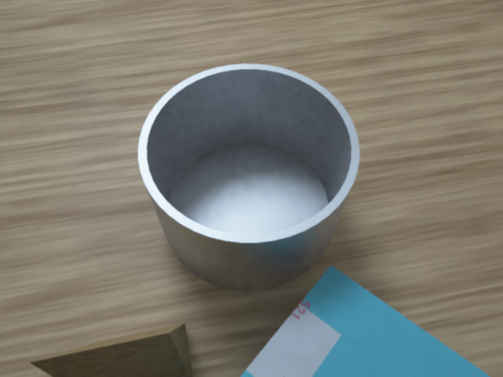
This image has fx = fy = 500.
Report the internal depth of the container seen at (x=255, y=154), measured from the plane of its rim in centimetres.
6.5
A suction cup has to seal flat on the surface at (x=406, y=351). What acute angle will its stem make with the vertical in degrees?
10
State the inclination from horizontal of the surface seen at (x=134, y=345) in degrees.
90
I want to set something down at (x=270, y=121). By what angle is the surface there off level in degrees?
88
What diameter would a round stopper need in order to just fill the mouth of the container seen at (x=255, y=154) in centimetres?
10.2
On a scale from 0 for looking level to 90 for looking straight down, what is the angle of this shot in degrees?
58
